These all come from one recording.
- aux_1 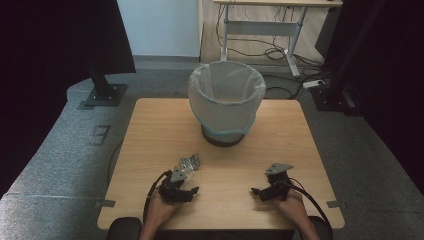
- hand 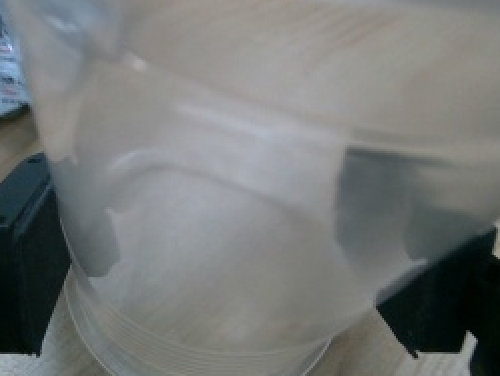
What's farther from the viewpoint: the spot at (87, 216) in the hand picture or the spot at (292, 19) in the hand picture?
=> The spot at (292, 19) in the hand picture
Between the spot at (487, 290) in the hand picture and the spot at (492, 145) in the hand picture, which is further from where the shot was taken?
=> The spot at (492, 145) in the hand picture
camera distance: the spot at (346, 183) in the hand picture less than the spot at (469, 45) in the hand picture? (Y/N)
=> Y
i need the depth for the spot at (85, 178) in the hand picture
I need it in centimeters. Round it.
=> 9 centimeters
